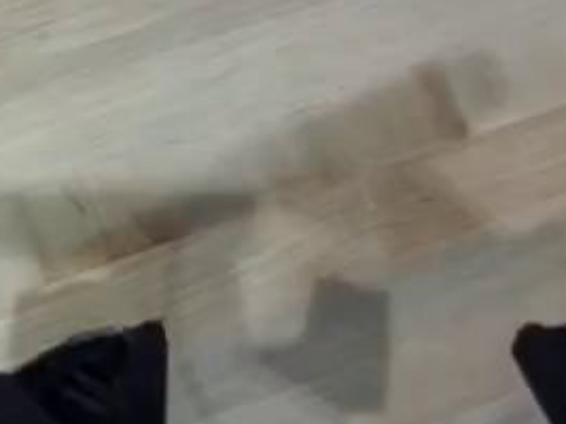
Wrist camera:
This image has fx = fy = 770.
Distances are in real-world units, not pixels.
What's the spatial distance between pixel 355,164 and pixel 535,227?
around 106 mm

Estimate how far from the lens pixel 217,285 is.
around 392 mm

What distance is pixel 355,164 from the camera at?
around 418 mm

Pixel 535,227 nearer to the lens than pixel 47,164? Write 1 for yes and 0 for no.
0

